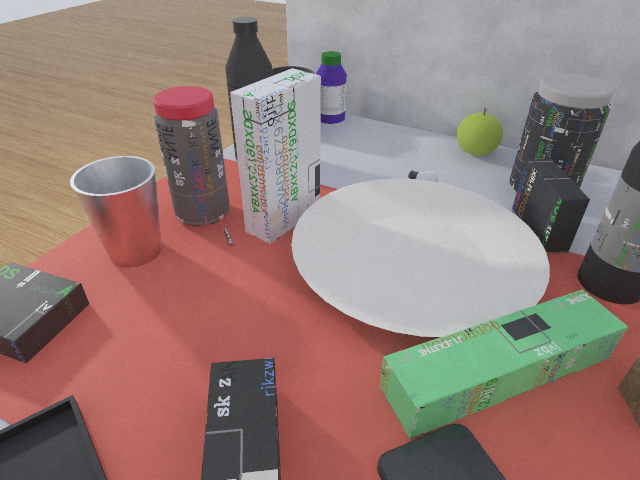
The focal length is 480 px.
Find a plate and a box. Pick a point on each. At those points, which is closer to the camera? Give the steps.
Plate: at (419, 256), depth ≈ 50.0 cm
Box: at (497, 360), depth ≈ 34.9 cm
Depths: 34.9 < 50.0
Closer: box
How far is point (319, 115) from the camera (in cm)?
50.2
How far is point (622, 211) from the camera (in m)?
0.41
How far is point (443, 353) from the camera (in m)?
0.35
